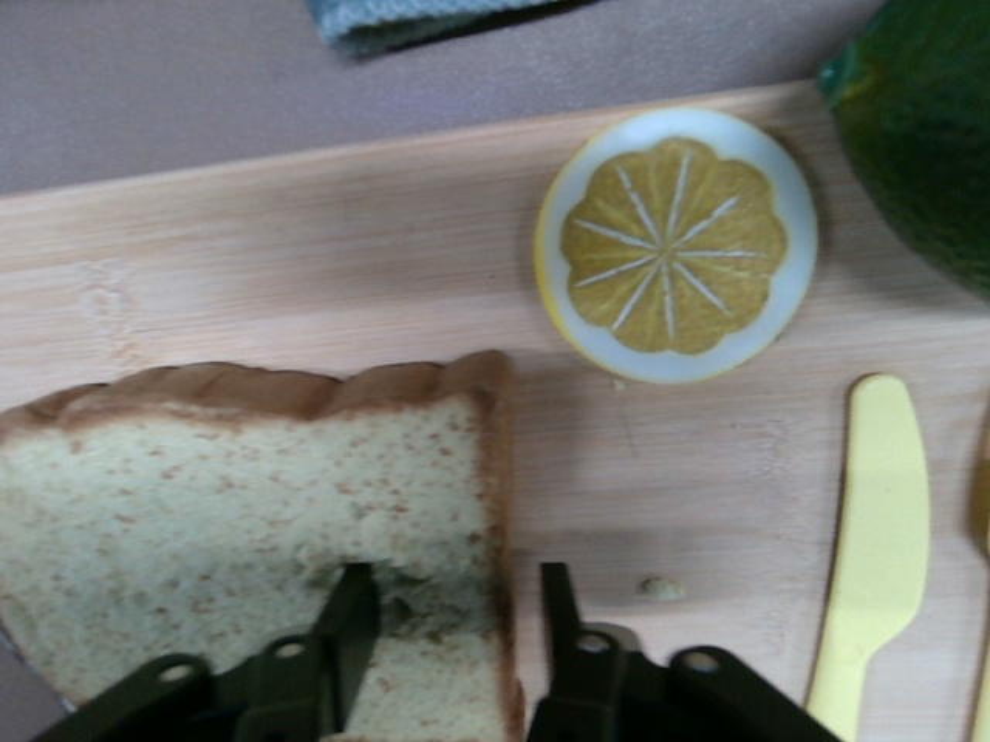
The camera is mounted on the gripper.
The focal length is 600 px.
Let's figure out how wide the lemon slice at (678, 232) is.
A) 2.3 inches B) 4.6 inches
A
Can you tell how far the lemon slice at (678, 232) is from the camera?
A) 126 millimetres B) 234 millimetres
A
